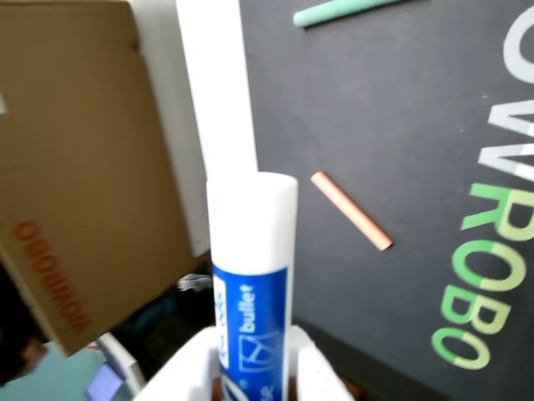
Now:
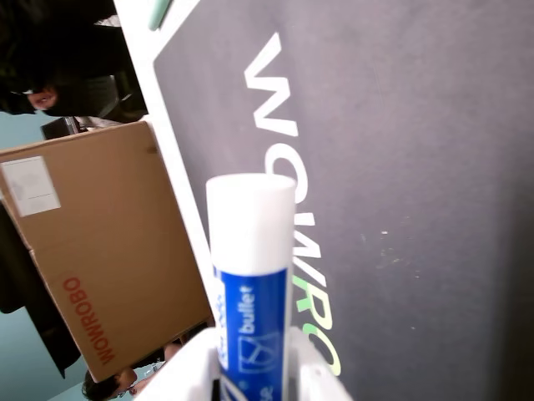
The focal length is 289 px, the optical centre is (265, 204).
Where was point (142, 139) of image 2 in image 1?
[126, 27]
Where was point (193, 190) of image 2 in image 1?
[253, 93]
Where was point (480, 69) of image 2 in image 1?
out of view
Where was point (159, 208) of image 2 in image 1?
[144, 131]
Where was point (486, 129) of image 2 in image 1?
out of view
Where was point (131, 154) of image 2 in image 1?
[108, 47]
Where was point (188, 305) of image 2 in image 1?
[174, 254]
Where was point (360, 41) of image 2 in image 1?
out of view
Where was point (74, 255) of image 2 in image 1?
[30, 188]
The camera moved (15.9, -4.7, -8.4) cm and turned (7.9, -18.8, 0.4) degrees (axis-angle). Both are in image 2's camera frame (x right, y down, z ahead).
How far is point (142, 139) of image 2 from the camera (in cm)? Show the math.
Match in image 1: (126, 27)
Lens distortion: small
Without the rotation = (126, 27) rotated by (-7.9, 18.8, -0.4) degrees = (234, 91)
Parallax in x = 234 − 142 = 92 px
Pixels from centre = 234 − 265 = -31 px
Depth = (focal length × move right − pixels from centre × move ahead) / parallax = (289 × 15.9 − (-31) × (-8.4)) / 92 = (4595.1 − 260.4) / 92 = 4334.7 / 92 = 47.1 cm
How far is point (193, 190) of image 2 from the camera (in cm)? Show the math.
Match in image 1: (253, 93)
Lens distortion: small
Without the rotation = (253, 93) rotated by (-7.9, 18.8, -0.4) degrees = (348, 133)
Parallax in x = 348 − 193 = 155 px
Pixels from centre = 348 − 265 = 83 px
Depth = (focal length × move right − pixels from centre × move ahead) / parallax = (289 × 15.9 − 83 × (-8.4)) / 155 = (4595.1 − (-697.2)) / 155 = 5292.3 / 155 = 34.1 cm
